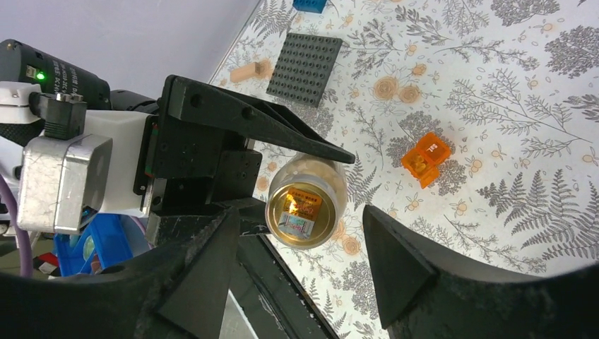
Find the true width of the translucent orange hinged box located at (427, 155). Report lengths in inches. Digits only.
2.3
Camera-wise, the bottle located at (306, 203) or the translucent orange hinged box located at (427, 155), which is closer?
bottle
0.74 inches of clearance, enough for the gold-topped cap located at (313, 238)?
no
